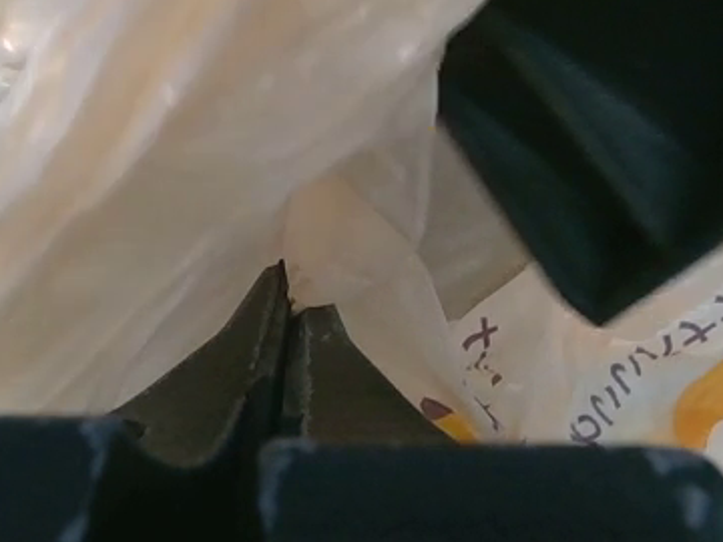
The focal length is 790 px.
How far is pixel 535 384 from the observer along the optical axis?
9.20 inches

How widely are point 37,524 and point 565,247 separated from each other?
10.4cm

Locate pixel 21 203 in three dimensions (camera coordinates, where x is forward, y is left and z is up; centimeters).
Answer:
(17.6, 7.8, 1.5)

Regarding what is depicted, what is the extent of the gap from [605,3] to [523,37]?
0.61 inches

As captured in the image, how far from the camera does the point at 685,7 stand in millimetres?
91

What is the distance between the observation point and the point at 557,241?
0.12 metres

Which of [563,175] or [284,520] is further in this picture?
[563,175]

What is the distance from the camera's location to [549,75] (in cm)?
11.2

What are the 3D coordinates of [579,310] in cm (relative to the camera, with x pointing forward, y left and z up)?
(12.4, -3.3, -0.6)

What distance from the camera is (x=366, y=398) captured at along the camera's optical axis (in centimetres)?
9.0

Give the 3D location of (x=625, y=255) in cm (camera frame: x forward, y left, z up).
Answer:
(11.6, -3.8, 0.2)

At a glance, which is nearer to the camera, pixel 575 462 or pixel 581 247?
pixel 575 462

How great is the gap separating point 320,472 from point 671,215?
0.09 meters

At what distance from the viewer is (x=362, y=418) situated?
8.4 cm

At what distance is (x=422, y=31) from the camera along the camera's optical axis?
0.417 feet

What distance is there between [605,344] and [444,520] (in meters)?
0.22

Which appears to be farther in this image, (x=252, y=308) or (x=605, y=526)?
(x=252, y=308)

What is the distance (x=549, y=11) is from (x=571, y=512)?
90mm

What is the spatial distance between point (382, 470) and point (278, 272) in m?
0.11

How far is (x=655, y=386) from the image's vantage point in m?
0.24

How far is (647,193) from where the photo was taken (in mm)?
107
